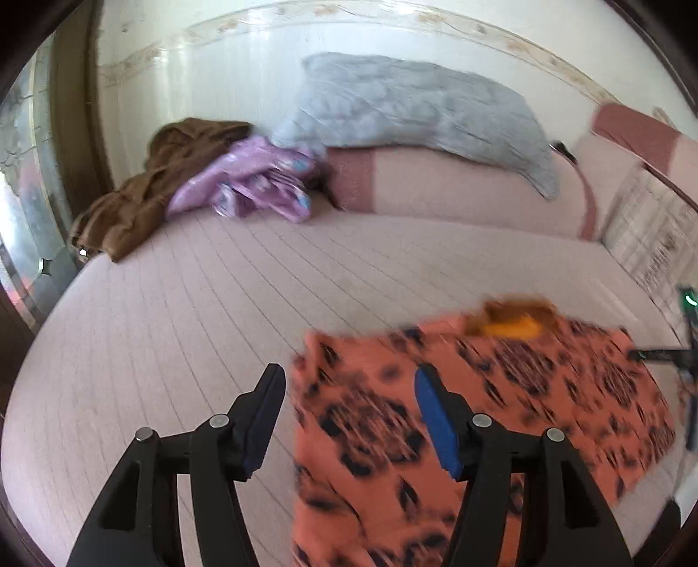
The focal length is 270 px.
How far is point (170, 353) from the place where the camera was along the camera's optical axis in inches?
9.06

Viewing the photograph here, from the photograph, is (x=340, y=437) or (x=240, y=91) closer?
(x=340, y=437)

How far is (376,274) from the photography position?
0.352 metres

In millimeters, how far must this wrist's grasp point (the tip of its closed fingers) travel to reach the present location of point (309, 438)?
80

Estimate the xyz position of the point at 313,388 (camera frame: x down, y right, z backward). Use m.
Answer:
(0.070, -0.027, -0.204)

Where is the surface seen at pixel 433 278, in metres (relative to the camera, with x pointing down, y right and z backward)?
(-0.029, 0.119, -0.356)

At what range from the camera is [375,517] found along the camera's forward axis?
5.19 inches

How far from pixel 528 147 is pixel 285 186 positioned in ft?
1.682

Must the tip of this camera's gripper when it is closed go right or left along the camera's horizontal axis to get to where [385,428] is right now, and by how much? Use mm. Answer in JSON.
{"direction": "right", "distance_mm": 29}

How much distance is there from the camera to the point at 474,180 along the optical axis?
0.495 m

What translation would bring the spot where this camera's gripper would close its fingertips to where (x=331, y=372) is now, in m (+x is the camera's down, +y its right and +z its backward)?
(0.025, -0.013, -0.087)

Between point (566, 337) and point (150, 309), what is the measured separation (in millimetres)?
540

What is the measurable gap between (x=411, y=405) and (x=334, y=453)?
7.2 centimetres

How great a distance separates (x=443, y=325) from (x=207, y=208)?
48.5cm

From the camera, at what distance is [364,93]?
389 millimetres

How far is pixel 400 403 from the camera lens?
19.9 centimetres

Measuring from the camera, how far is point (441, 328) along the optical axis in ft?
0.886

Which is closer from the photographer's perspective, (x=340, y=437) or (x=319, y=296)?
(x=340, y=437)

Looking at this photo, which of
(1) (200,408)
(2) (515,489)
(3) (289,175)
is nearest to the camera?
(2) (515,489)

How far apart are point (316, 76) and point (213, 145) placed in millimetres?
293

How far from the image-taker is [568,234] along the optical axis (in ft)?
1.785

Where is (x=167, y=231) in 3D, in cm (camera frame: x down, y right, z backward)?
(-13.1, -34.8, -42.4)

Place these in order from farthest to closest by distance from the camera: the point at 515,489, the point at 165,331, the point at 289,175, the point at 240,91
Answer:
the point at 240,91 → the point at 289,175 → the point at 165,331 → the point at 515,489

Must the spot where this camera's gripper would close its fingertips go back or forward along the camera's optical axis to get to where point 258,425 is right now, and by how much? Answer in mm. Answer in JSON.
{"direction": "back", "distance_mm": 54}

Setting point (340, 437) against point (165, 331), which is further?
point (165, 331)

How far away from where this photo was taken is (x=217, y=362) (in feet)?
0.758

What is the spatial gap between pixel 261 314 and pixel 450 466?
0.254 meters
